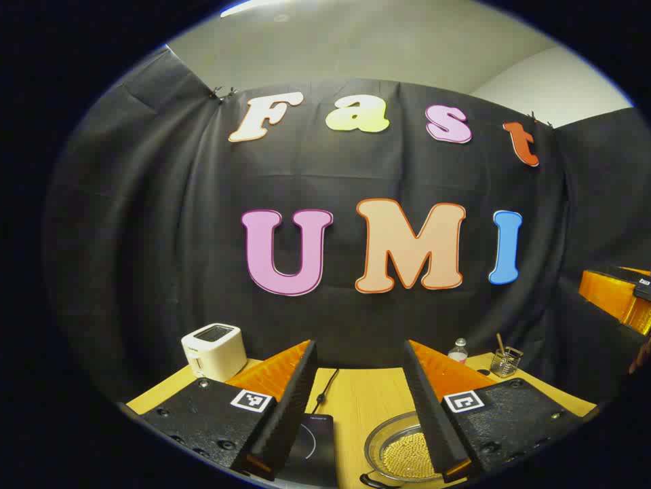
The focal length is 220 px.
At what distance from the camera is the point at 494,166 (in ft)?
1.983

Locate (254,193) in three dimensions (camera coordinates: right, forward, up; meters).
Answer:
(-0.257, 0.727, 0.201)

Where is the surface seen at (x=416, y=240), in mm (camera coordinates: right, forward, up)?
(282, 636, 16)

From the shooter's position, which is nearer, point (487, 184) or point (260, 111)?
point (487, 184)

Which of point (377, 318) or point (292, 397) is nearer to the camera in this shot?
point (292, 397)

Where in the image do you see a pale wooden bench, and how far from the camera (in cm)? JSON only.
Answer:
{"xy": [361, 397], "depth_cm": 47.2}

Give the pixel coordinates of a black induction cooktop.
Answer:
(312, 445)

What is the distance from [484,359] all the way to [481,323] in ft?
0.611

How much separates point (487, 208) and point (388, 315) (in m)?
0.564

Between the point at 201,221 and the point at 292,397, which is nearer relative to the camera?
the point at 292,397

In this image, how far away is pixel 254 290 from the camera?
2.354ft

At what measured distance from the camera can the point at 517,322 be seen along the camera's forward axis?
0.574 m

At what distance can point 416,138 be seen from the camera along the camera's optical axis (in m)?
0.665

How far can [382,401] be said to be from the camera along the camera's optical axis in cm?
44.5

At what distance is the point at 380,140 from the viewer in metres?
0.680

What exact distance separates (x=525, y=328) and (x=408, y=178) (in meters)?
0.885

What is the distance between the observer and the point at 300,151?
2.342 feet

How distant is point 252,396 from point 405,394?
0.636 metres

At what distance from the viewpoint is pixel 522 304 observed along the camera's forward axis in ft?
1.858
